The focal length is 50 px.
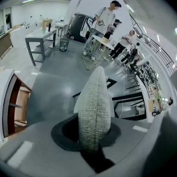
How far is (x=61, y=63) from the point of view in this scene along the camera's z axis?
94.1 centimetres

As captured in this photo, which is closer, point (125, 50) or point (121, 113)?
point (121, 113)

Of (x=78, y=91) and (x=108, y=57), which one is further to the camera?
(x=108, y=57)

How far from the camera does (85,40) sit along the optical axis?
5.559 ft

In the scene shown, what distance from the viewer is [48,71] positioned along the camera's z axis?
0.763 metres

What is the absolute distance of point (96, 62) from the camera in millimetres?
1524

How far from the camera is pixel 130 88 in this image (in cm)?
212.3

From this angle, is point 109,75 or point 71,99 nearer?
point 71,99

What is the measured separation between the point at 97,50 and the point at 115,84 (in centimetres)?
117.9

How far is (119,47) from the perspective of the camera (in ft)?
6.099

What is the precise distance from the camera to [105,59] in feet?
6.356

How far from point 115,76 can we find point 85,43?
1912 mm

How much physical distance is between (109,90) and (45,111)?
54.15 inches

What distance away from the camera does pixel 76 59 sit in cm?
117.7

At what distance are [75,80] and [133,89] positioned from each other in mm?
2965

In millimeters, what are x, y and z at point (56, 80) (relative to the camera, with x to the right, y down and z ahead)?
(-539, -143, 784)

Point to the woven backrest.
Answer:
[94, 100]

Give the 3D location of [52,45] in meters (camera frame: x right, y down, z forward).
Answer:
(-1.001, -1.236, 1.024)
